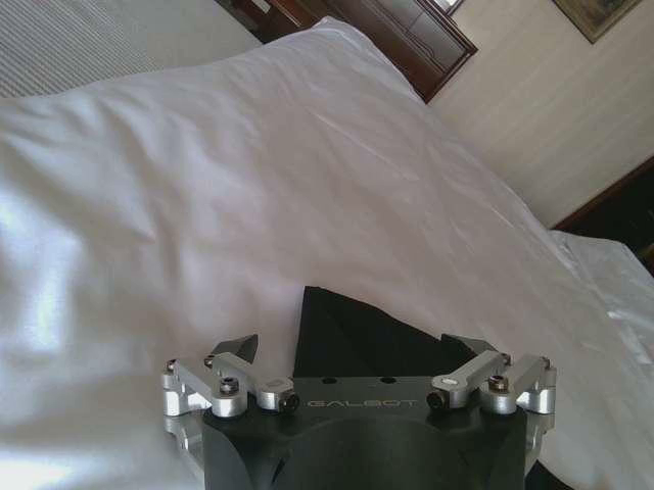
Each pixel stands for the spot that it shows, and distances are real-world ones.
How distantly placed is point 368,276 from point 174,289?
0.496 feet

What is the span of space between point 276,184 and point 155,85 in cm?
11.9

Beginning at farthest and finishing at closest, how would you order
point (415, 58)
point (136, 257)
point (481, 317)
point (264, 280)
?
point (415, 58)
point (481, 317)
point (264, 280)
point (136, 257)

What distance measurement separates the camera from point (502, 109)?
295.3cm

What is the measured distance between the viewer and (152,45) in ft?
2.37

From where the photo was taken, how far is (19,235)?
166 mm

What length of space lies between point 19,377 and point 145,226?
0.10 metres

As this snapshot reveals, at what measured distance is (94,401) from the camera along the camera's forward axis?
5.78 inches

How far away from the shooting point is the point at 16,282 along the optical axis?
154mm

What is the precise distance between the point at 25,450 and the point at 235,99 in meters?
0.33

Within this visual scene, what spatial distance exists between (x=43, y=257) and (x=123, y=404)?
70mm

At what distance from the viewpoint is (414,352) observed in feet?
0.92

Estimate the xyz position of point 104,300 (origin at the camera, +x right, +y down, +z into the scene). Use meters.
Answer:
(-0.098, 0.022, 0.174)

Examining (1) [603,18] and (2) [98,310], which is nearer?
(2) [98,310]

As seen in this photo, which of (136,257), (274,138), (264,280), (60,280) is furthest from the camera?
(274,138)

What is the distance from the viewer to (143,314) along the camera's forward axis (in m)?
0.18

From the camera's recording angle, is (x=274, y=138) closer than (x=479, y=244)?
Yes

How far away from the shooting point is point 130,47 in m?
0.66

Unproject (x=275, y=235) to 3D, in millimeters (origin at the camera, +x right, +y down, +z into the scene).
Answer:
(-38, -11, 283)

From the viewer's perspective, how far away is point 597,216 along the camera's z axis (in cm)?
308.3

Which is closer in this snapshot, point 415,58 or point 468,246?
point 468,246

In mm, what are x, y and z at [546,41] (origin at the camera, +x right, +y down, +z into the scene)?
(1452, -1412, 2695)

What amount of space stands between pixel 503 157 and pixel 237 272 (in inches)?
129.10
